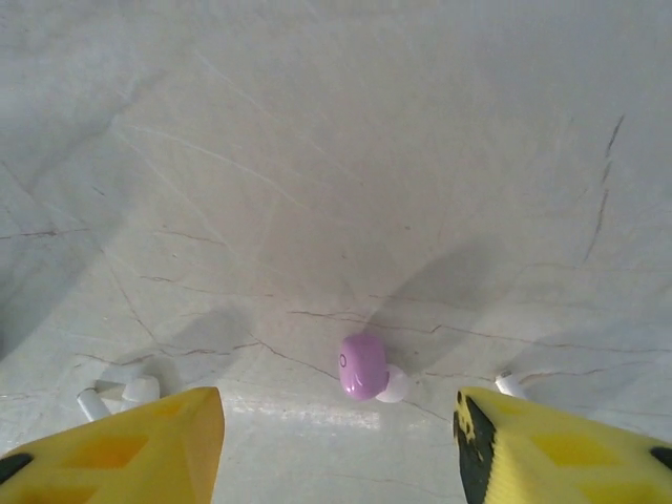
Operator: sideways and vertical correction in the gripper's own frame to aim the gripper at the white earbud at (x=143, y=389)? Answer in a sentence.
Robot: You'd move 6.6 cm left and 3.1 cm down.
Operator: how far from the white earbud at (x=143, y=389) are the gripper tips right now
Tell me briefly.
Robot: 8.2 cm away.
